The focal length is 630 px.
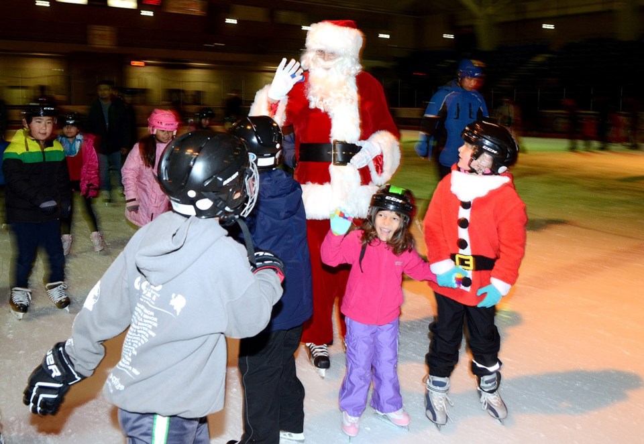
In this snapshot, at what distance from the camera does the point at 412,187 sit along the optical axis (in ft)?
32.0

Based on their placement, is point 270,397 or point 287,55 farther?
point 287,55

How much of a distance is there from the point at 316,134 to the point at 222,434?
168cm

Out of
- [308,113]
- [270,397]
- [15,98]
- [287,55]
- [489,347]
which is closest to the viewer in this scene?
[270,397]

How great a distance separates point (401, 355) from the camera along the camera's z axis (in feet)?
12.2

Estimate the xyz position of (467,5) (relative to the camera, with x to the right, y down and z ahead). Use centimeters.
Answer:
(685, -1017, 2945)

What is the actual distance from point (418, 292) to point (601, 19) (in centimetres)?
2756

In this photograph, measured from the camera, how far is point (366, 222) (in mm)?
2953

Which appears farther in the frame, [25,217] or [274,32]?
[274,32]

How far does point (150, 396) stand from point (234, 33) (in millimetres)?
28392

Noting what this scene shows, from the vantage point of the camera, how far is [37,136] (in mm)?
4148

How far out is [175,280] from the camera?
5.77ft

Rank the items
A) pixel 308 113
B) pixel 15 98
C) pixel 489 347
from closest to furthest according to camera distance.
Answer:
pixel 489 347 → pixel 308 113 → pixel 15 98

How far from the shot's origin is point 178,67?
2522 cm

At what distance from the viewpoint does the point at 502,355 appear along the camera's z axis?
3.72 m

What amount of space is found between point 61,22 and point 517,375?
2495 cm

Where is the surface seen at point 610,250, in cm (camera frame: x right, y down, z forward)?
(277, 28, 603)

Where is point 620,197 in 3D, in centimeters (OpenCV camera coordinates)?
(425, -34, 895)

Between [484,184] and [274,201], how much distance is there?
97 centimetres

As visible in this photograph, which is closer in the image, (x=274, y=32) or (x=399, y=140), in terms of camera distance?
(x=399, y=140)

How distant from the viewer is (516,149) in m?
2.82

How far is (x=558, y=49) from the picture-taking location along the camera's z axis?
92.5ft

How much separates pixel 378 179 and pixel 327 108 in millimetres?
509
